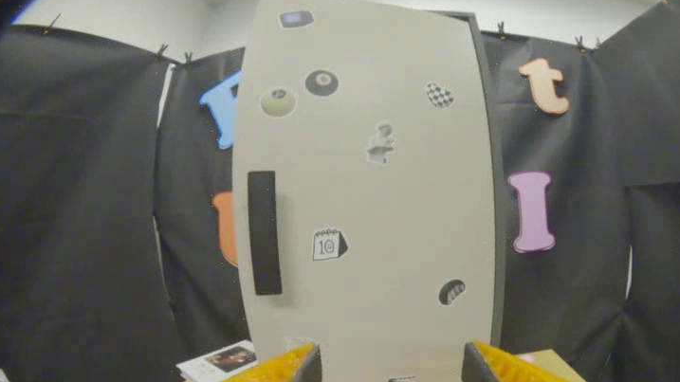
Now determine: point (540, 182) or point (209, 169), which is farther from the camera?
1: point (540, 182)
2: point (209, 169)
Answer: 2
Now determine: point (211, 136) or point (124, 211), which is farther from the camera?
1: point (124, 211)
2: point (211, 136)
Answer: 2
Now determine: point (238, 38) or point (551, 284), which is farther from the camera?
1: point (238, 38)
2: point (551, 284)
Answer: 1
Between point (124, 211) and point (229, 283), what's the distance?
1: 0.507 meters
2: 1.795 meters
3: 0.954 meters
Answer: 1
